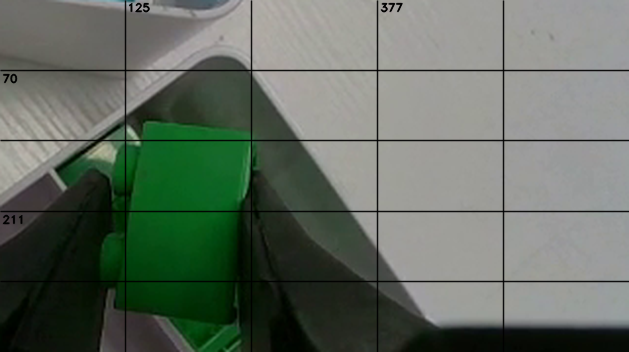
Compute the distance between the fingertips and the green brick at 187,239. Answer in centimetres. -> roughly 2.0 cm
